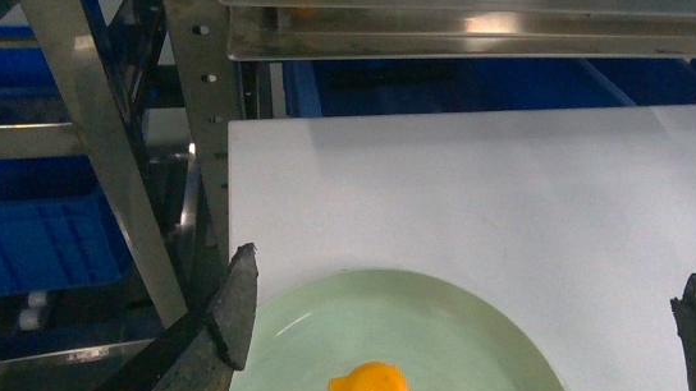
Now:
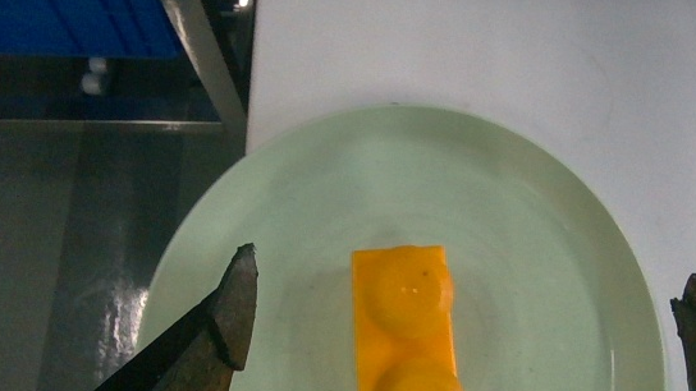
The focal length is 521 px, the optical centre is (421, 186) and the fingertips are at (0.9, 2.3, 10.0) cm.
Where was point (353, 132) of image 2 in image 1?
[314, 297]
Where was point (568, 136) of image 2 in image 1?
[479, 277]
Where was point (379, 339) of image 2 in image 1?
out of view
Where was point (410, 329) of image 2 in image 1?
out of view
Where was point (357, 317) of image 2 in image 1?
out of view
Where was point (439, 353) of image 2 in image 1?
out of view
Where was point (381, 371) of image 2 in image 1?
out of view
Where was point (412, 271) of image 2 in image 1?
[376, 377]
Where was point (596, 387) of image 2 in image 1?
out of view
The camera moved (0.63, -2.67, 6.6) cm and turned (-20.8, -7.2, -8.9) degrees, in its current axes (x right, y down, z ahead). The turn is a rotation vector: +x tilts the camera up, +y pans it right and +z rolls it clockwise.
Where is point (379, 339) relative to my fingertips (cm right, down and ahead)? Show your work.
Same point in image 1: out of view, so can't triangulate
Depth: about 14.6 cm
Right of the camera = (x - centre x) * depth / focal length = (379 - 421) * 14.6 / 521 = -1.2 cm
Down from the camera = (y - centre y) * depth / focal length = (339 - 186) * 14.6 / 521 = 4.3 cm
From the fingertips = (right, down, depth) - fingertips = (-1.2, 4.3, 14.6) - (0.9, 2.3, 10.0) = (-2.1, 2.0, 4.6) cm
Would closing now pinch that exact spot? no
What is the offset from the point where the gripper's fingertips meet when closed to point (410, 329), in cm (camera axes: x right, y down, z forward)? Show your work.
Same point in image 1: out of view, so can't triangulate
Depth: about 14.4 cm
Right of the camera = (x - centre x) * depth / focal length = (410 - 421) * 14.4 / 521 = -0.3 cm
Down from the camera = (y - centre y) * depth / focal length = (329 - 186) * 14.4 / 521 = 4.0 cm
From the fingertips = (right, down, depth) - fingertips = (-0.3, 4.0, 14.4) - (0.9, 2.3, 10.0) = (-1.2, 1.7, 4.4) cm
Would closing now pinch that exact spot? no
